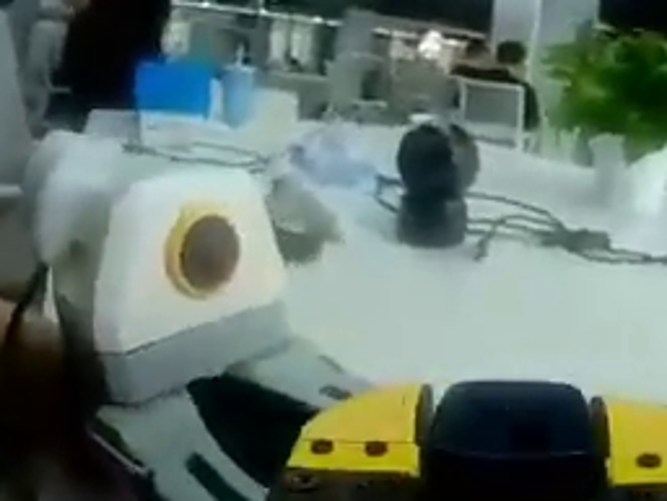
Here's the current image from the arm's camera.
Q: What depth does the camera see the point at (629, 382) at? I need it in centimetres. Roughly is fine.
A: 33cm, roughly.
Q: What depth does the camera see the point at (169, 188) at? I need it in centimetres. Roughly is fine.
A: 16cm, roughly.
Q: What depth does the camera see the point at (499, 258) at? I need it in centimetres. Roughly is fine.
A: 58cm, roughly.
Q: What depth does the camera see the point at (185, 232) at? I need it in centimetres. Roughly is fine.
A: 16cm, roughly.
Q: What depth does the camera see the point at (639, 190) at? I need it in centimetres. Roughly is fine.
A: 79cm, roughly.
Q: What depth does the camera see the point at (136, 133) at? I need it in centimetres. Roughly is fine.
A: 111cm, roughly.
